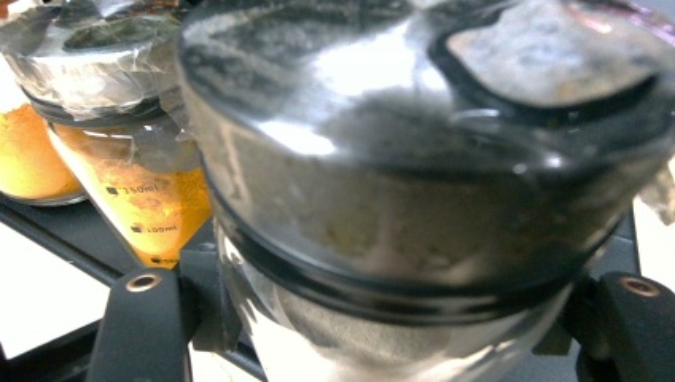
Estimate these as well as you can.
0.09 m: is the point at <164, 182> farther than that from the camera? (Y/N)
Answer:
Y
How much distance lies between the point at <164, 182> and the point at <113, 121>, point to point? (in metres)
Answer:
approximately 0.027 m
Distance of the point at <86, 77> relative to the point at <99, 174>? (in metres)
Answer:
approximately 0.037 m
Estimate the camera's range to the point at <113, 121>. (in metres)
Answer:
approximately 0.101 m
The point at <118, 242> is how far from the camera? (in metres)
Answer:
approximately 0.177 m
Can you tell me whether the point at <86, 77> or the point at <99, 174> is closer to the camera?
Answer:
the point at <86, 77>
